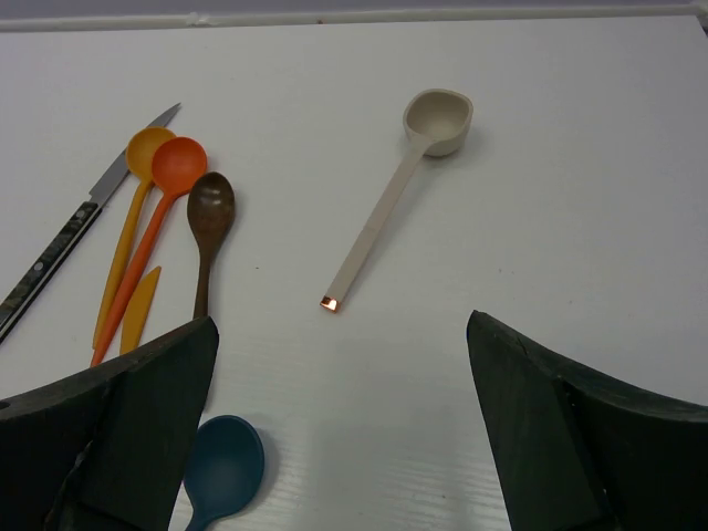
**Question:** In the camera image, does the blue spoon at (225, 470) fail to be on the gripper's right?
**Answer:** yes

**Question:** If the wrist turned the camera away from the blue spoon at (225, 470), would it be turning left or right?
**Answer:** right

